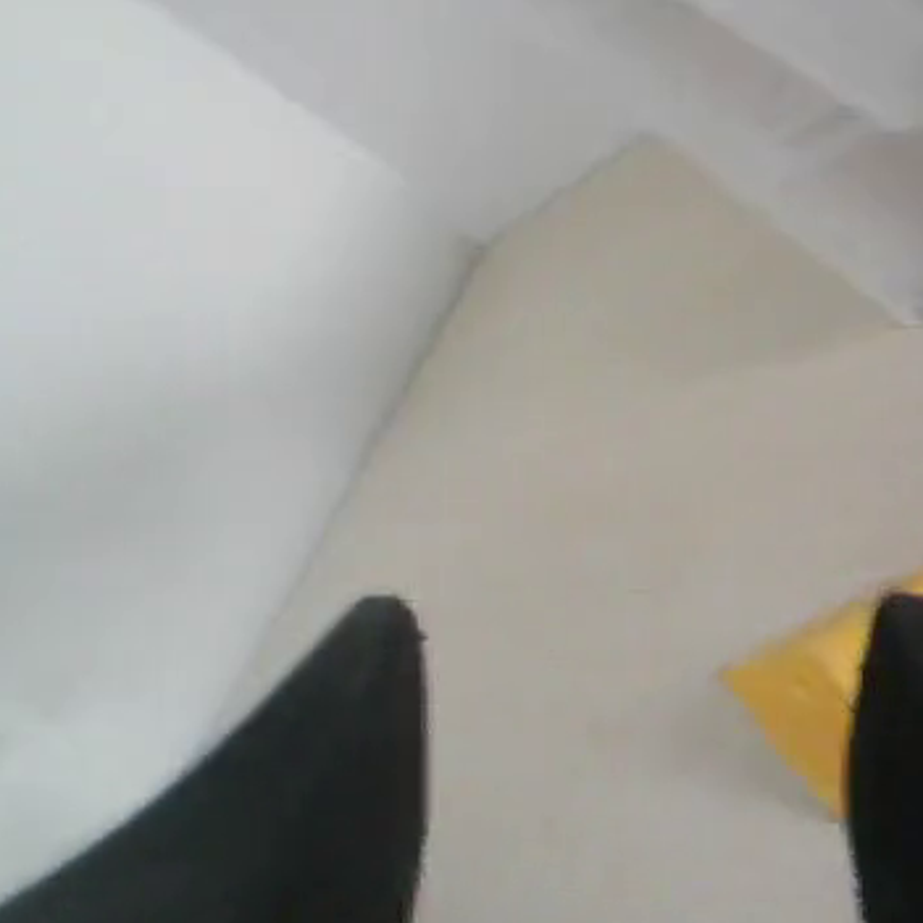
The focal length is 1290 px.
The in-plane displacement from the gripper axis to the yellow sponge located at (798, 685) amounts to 3.8 centimeters to the right and 10.8 centimeters down.
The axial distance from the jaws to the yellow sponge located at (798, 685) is 15.2 centimeters.
